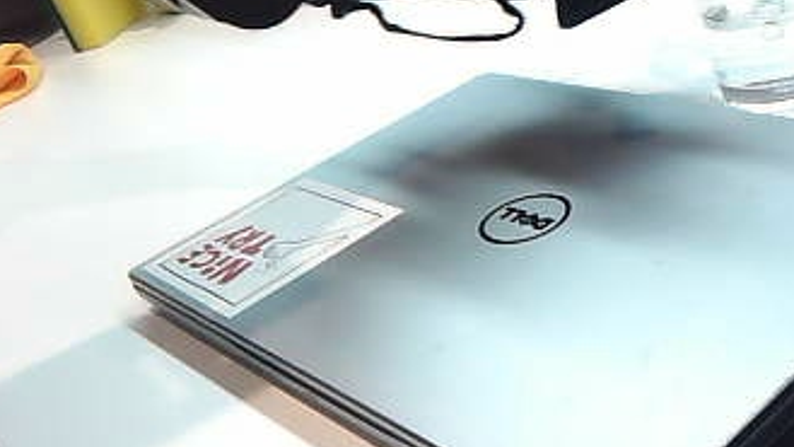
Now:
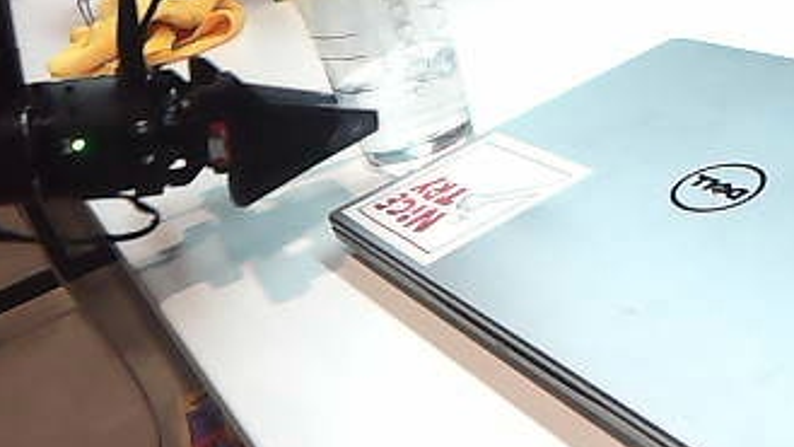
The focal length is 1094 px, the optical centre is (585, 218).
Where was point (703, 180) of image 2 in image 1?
[510, 212]
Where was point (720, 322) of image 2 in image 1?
[525, 352]
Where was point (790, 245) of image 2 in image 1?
[592, 271]
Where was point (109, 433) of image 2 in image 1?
out of view
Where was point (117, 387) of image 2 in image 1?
out of view
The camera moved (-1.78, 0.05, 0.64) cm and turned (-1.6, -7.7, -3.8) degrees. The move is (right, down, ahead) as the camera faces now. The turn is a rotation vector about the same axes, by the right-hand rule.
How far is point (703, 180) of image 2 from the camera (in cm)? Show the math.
In image 1: (510, 212)
Lens distortion: small
Without the rotation = (510, 212) rotated by (1.6, 7.7, 3.8) degrees = (659, 181)
Shift in x = 659 − 703 = -44 px
Pixels from centre = 659 − 585 = 74 px
Depth = (focal length × move right − pixels from centre × move ahead) ÷ shift = (1094 × (-1.78) − 74 × 0.64) ÷ (-44) = (-1947.32 − 47.36) ÷ (-44) = -1994.68 ÷ (-44) = 45.3 cm
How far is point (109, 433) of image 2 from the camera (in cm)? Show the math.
In image 1: out of view, so can't triangulate
Depth ≈ 178.7 cm
